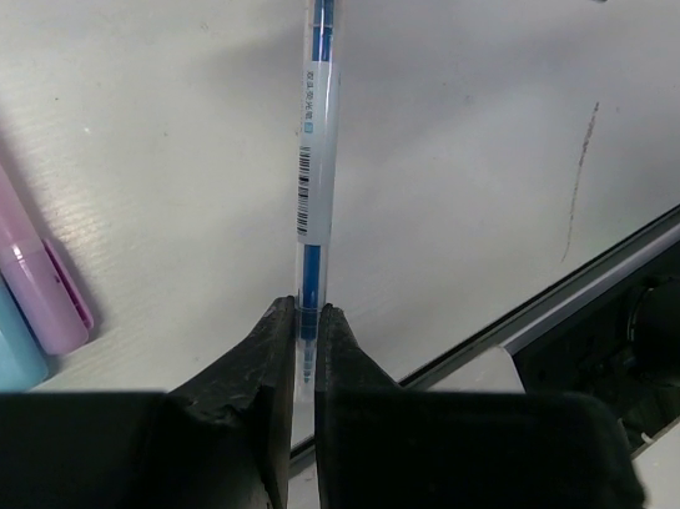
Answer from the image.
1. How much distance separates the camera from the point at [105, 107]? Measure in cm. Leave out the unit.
20.5
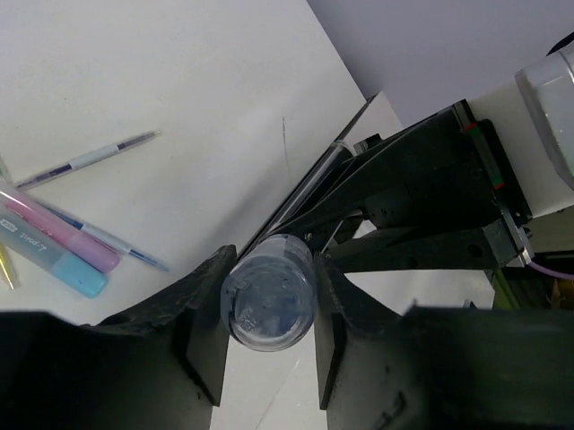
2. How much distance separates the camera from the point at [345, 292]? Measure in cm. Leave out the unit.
9.5
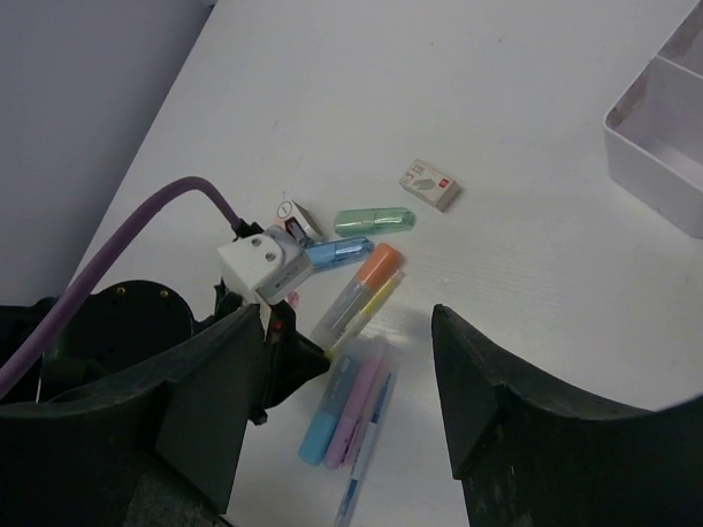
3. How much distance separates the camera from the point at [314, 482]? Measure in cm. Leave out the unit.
40.2
